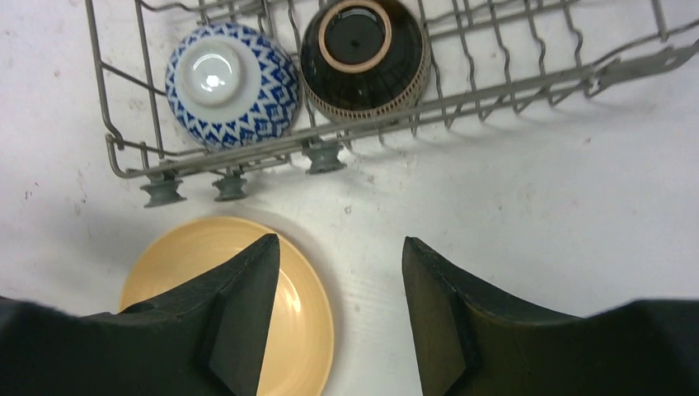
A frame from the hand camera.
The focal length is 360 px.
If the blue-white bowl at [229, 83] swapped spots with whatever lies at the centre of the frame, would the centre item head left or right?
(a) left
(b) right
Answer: (a)
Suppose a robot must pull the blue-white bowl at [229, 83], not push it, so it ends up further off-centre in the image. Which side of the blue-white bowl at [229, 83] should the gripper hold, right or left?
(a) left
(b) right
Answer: (a)
